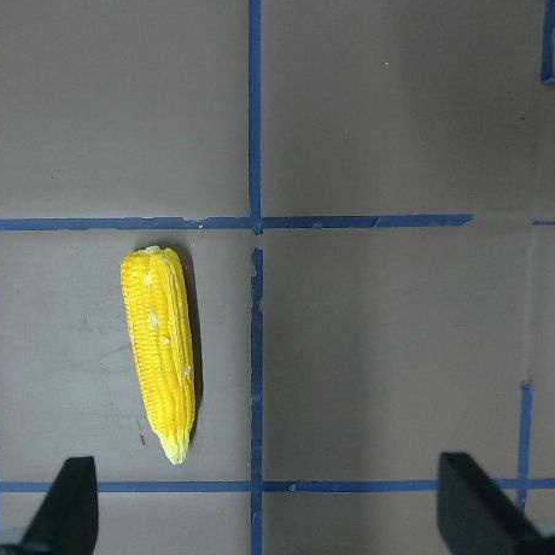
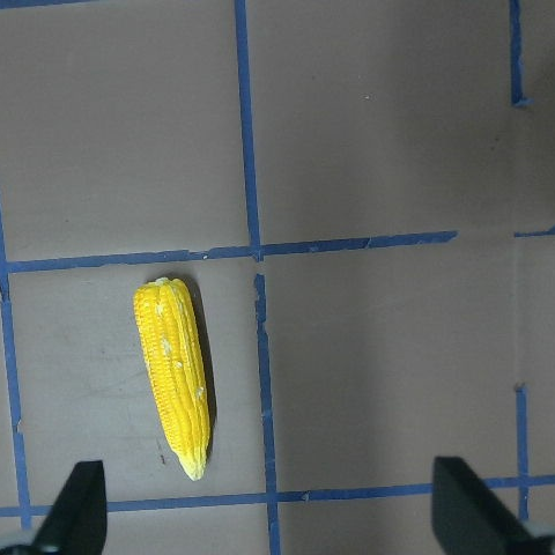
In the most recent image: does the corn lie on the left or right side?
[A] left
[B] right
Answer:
[A]
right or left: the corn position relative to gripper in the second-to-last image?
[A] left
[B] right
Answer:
[A]
